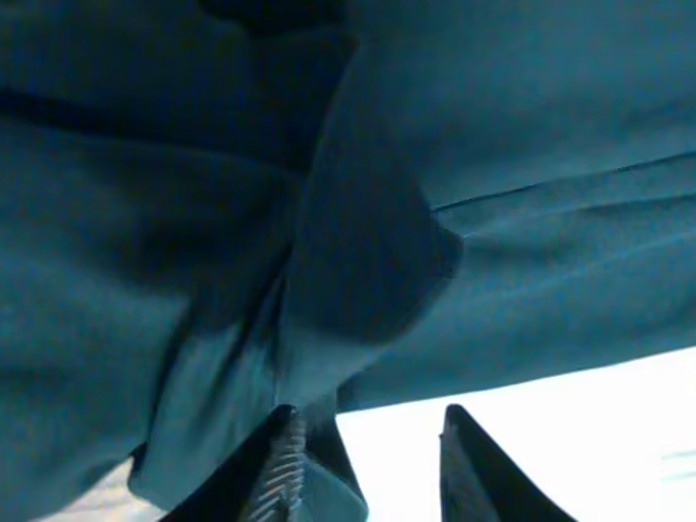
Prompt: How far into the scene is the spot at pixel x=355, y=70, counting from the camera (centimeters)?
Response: 14.8 centimeters.

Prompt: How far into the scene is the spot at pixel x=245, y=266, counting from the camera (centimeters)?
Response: 17.1 centimeters.

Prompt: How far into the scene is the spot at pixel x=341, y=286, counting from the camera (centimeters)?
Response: 16.5 centimeters.

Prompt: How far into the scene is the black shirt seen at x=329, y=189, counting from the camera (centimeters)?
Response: 16.0 centimeters.

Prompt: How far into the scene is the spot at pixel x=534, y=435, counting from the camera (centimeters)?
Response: 20.8 centimeters.

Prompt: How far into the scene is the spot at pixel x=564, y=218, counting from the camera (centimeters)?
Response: 16.5 centimeters.

